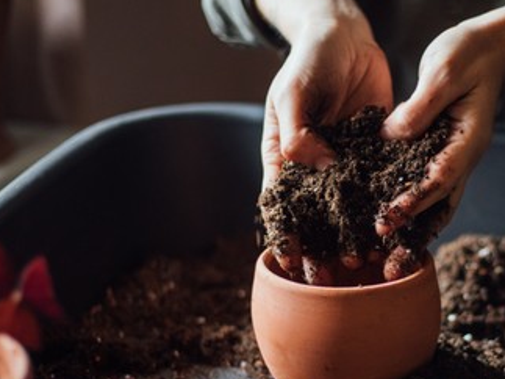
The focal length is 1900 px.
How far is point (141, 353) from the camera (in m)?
1.387
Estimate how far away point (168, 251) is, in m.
1.582
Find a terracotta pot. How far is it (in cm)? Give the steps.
Position in the image: (343, 335)
Edge pixels: (258, 340), (440, 329)
Size in pixels = sqrt((440 - 258)**2 + (340 - 329)**2) = 182 px
True size ~ 11.8 cm
Distance = focal length * true size / size in pixels = 1900 * 11.8 / 182 = 123.2 cm
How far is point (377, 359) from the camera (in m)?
1.233
